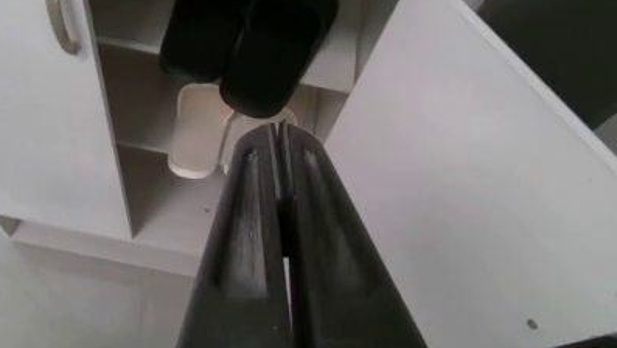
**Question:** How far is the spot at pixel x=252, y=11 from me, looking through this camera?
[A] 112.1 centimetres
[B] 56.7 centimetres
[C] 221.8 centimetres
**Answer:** B

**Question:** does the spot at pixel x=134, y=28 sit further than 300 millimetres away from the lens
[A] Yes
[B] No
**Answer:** A

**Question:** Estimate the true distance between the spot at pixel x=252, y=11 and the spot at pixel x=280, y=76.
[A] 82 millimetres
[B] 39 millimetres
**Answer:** A

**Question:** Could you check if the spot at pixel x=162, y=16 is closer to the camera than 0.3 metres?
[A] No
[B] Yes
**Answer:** A

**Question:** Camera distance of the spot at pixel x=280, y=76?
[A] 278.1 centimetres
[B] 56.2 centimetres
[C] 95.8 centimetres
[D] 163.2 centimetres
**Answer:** B

